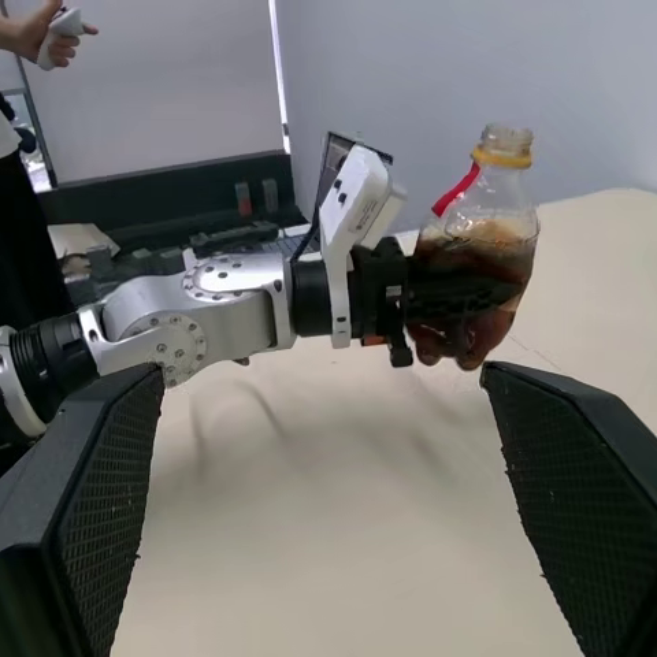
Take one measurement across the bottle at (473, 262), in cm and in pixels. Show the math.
Physical span: about 14.2 cm
Edge pixels: (457, 361), (496, 124)
Span in the image = sqrt((496 - 457)^2 + (361 - 124)^2) = 240 px
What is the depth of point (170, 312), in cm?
29.6
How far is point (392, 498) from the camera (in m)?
0.335
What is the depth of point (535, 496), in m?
0.086
